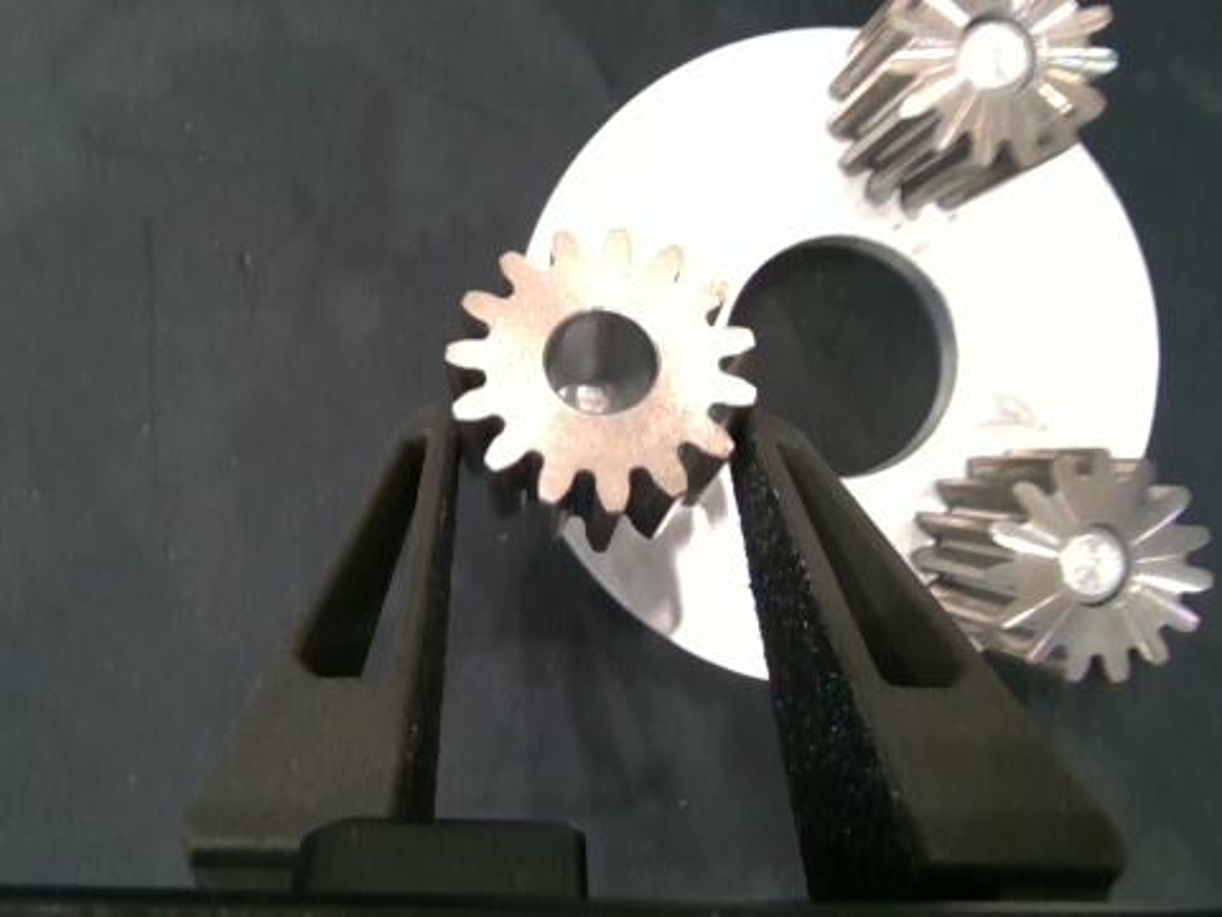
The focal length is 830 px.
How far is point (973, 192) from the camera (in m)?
0.165
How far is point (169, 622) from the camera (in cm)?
17.3
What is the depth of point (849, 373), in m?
0.180
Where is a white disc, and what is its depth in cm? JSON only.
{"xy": [709, 174], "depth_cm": 17.3}
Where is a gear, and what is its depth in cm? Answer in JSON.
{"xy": [1065, 574], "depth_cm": 14.9}
